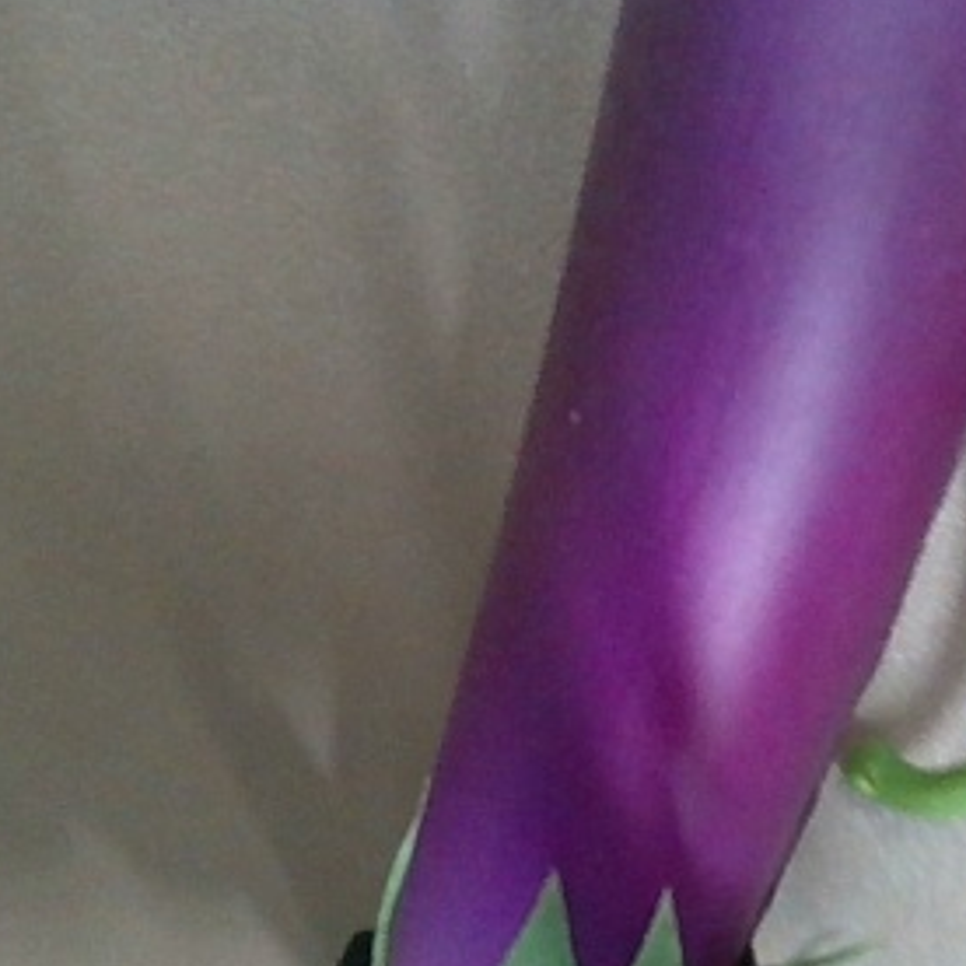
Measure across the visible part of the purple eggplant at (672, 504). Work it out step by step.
Actual span ≈ 3.2 cm
Endpoints: (520, 468), (912, 562)
Span in pixels = √((912 - 520)² + (562 - 468)²) = 403 px
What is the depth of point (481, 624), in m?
0.12
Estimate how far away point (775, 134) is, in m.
0.09
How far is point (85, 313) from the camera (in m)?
0.14
